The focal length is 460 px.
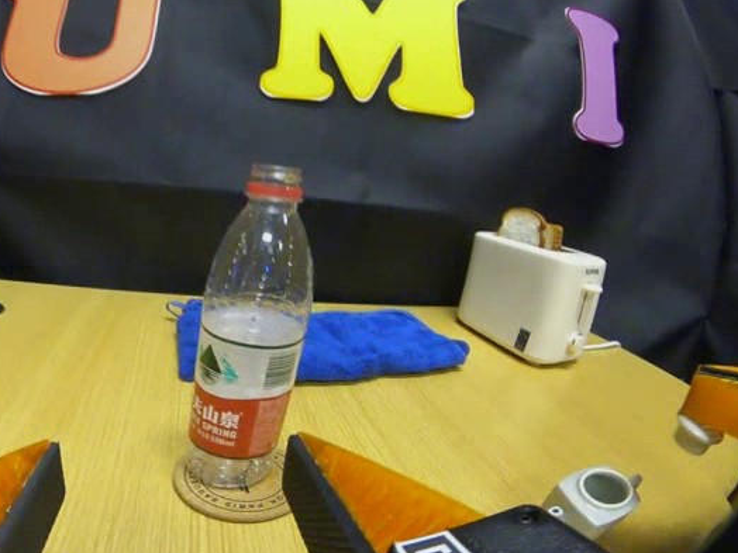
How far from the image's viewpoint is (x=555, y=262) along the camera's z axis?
478 millimetres

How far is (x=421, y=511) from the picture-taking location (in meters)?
0.103

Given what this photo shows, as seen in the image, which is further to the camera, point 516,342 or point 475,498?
point 516,342

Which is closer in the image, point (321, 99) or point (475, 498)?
point (475, 498)

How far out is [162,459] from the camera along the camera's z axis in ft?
0.758

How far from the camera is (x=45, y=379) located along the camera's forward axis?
27.1 centimetres

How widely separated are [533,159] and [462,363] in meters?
0.400

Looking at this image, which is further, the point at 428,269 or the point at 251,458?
the point at 428,269

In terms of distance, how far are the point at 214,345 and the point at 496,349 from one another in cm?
42.8

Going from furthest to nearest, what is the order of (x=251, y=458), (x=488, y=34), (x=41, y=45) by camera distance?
1. (x=488, y=34)
2. (x=41, y=45)
3. (x=251, y=458)

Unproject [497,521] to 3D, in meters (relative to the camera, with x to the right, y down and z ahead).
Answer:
(0.038, 0.062, 0.088)

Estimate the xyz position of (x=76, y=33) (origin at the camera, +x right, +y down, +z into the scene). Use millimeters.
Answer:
(-369, -403, 439)

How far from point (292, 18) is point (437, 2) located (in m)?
0.240

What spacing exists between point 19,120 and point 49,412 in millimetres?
474

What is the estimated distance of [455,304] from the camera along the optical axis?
2.327ft

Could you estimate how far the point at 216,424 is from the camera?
0.666 ft

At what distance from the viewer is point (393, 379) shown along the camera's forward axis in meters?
0.421

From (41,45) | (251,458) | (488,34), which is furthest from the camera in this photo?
(488,34)

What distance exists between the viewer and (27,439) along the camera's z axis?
19.8cm

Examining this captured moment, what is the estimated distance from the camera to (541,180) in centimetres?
68.3

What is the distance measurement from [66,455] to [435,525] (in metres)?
0.227

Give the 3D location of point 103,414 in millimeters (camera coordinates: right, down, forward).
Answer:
(-174, 114, 255)

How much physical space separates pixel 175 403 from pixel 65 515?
14.6 centimetres
